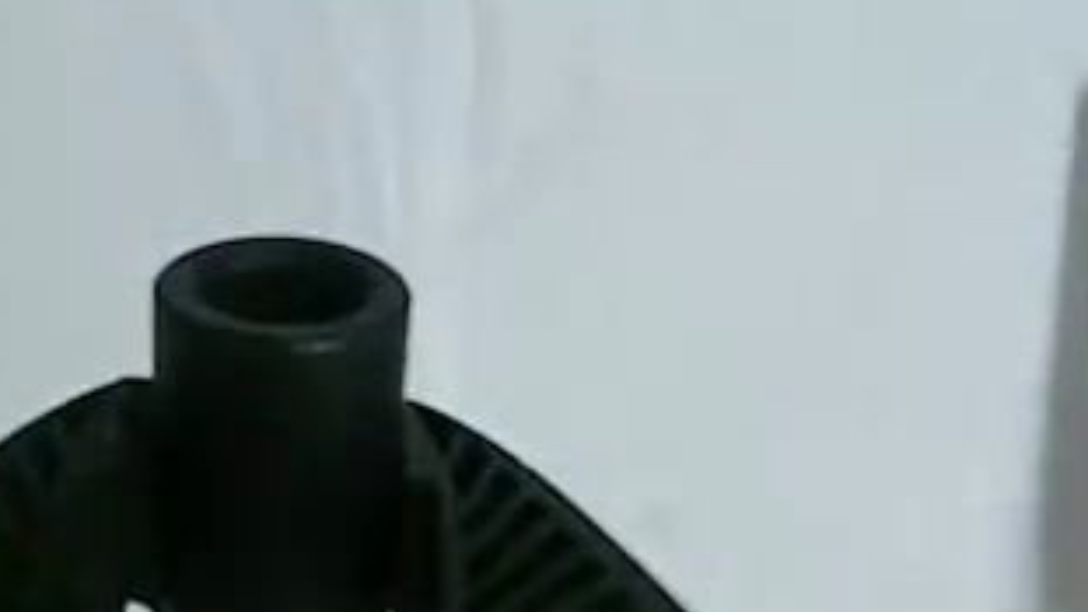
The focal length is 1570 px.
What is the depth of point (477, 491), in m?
0.122
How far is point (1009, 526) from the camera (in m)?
0.244
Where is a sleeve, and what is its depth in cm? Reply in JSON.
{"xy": [281, 424], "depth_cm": 11.7}
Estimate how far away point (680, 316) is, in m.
0.239
